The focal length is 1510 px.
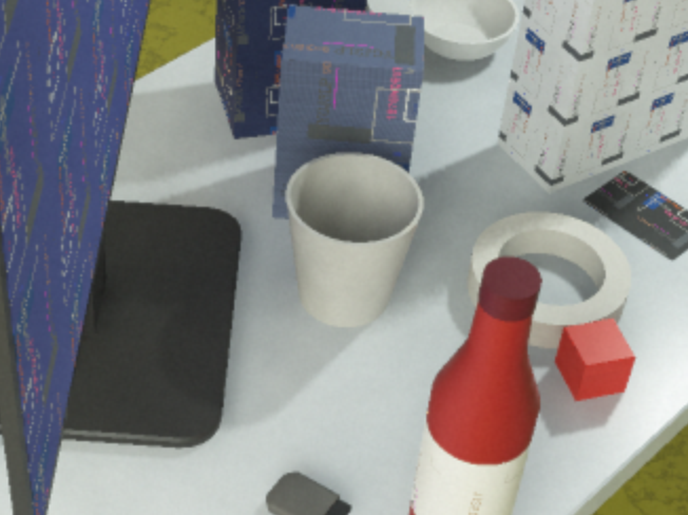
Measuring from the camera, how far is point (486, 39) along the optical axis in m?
1.290

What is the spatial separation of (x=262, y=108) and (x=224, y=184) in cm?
7.0

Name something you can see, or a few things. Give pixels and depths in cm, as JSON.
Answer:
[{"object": "bowl", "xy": [465, 17], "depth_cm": 130.4}, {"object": "box", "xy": [636, 11], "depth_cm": 107.1}]

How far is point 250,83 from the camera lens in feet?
3.748

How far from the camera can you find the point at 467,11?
51.34 inches

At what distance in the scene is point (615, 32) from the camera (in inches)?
42.26

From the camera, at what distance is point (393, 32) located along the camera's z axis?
104.4 centimetres

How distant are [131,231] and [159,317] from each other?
88 mm

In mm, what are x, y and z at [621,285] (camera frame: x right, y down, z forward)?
(194, 20, 1061)

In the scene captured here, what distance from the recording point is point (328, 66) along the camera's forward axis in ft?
3.338

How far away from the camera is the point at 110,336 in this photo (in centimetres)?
100.9

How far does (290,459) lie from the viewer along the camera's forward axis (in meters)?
0.961

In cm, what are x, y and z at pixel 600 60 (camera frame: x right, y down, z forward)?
(18.3, -14.1, 108.5)
